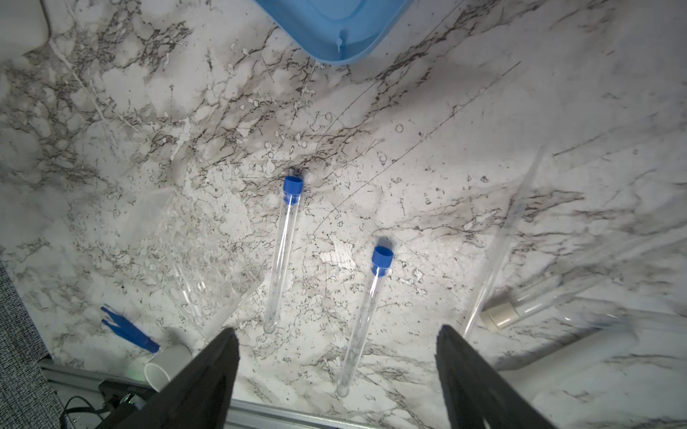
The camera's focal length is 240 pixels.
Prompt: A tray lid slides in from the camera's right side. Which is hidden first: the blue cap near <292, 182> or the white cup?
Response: the blue cap

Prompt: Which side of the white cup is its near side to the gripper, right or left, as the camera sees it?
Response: right

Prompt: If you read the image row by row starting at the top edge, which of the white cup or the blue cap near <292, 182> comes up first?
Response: the blue cap

